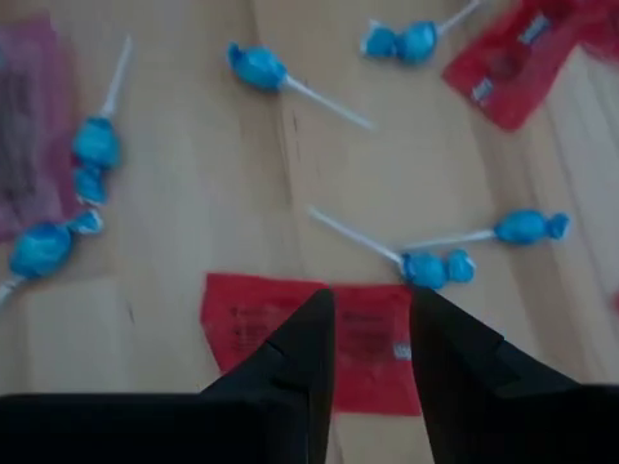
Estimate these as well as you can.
Sweeping upward from the bottom border of the picture, would the pale pink packet near x=4, y=62 be reached before the red packet near x=250, y=303?
no
On the horizontal interval spanning the centers of the red packet near x=250, y=303 and the pale pink packet near x=4, y=62, which end, right or left, is the pale pink packet near x=4, y=62 at?
left
Loading items starting from the right side of the image, is the pale pink packet near x=4, y=62 loaded before or after the red packet near x=250, y=303?
after
